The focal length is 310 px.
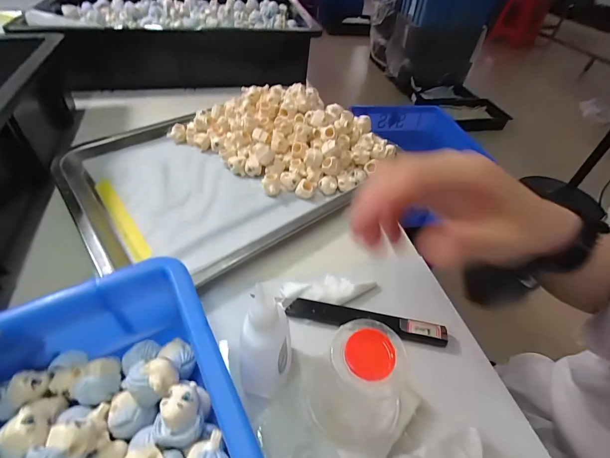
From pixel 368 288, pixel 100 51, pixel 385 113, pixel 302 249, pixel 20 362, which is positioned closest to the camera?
pixel 20 362

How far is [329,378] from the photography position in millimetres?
211

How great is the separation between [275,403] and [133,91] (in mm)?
531

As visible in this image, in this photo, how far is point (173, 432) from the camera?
15.7cm

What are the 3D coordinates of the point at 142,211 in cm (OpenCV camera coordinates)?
(-16.5, -1.8, 31.9)

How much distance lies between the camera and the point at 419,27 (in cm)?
226.5

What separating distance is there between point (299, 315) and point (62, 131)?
1.276 ft

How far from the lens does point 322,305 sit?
249 millimetres

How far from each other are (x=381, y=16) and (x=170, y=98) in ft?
8.331

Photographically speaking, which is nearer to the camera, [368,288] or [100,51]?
[368,288]

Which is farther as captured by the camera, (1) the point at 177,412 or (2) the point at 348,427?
(2) the point at 348,427

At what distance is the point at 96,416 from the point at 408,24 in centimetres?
272.2

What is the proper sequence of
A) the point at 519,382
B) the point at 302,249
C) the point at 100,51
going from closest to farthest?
1. the point at 302,249
2. the point at 519,382
3. the point at 100,51

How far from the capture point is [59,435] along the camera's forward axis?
0.150 m

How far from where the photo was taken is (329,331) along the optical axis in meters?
0.244

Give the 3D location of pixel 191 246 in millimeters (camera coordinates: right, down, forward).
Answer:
(-106, 16, 292)

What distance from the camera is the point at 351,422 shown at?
19.2cm

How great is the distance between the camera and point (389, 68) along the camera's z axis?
2477mm

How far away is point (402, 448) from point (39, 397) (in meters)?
0.214

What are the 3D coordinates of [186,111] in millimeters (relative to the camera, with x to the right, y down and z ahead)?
(-196, -195, 521)

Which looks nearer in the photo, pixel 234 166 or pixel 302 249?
pixel 302 249

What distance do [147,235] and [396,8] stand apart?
8.985 feet

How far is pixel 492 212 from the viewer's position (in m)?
0.170
